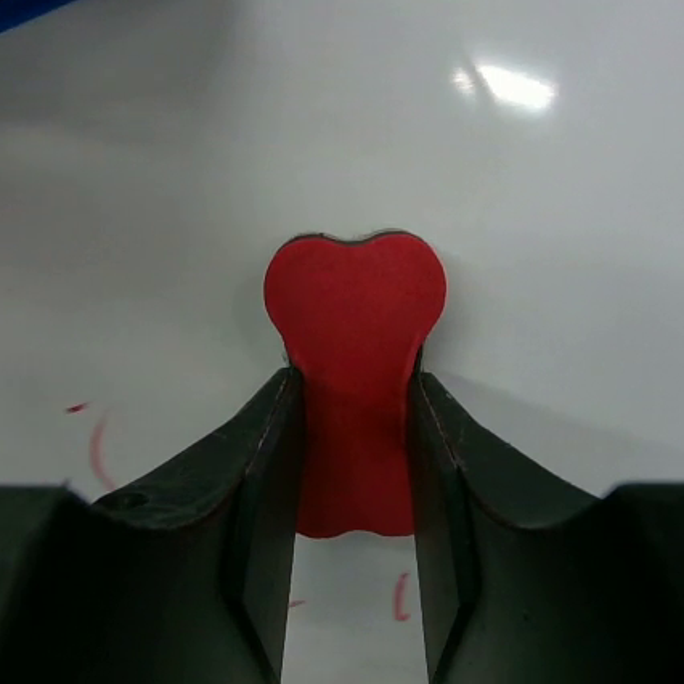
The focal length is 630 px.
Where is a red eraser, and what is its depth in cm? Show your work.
Position in the image: (354, 307)
Edge pixels: (354, 242), (360, 528)
Span in pixels = sqrt((360 - 354)^2 + (528 - 242)^2) = 286 px
Physical span ≈ 6.7 cm
Depth = focal length * physical span / span in pixels = 630 * 6.7 / 286 = 14.8 cm
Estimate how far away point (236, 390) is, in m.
0.15
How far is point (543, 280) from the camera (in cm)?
15.0
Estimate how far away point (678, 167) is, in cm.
14.6
